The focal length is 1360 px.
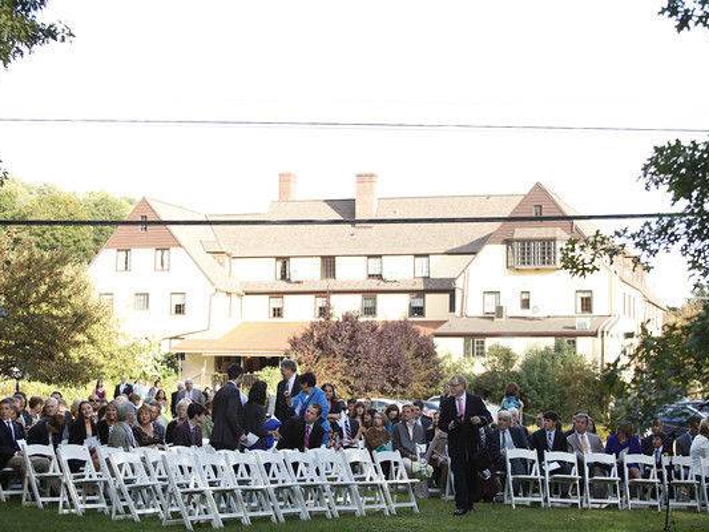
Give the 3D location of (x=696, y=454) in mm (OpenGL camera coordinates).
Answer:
(5447, -2999, -21699)

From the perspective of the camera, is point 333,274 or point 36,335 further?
point 333,274

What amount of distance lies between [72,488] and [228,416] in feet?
9.47

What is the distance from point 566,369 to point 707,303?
45.6 m

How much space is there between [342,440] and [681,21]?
12.5 metres

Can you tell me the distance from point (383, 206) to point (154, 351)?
18.3 meters

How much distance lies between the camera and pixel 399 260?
3023 inches

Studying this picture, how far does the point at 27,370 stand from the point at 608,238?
39948 millimetres

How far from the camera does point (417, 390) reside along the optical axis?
62137 mm

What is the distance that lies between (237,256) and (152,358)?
1380 centimetres

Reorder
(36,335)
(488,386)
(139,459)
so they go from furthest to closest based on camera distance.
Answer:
1. (488,386)
2. (36,335)
3. (139,459)

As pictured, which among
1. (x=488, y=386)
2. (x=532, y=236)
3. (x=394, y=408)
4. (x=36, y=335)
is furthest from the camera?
(x=532, y=236)

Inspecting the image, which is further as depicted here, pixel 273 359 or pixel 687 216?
pixel 273 359

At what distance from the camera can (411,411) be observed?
2447 centimetres

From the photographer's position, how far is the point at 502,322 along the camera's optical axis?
7048 cm

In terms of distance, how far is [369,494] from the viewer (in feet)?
73.8

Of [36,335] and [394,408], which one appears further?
[36,335]

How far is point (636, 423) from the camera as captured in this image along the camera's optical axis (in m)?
10.3

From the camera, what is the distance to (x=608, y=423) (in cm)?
1349

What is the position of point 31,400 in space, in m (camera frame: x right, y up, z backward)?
(-5.66, -2.36, -23.69)

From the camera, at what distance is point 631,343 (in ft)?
35.9

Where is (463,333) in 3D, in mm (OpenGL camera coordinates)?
(5600, -3449, -69768)

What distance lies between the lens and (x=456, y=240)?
7721 centimetres
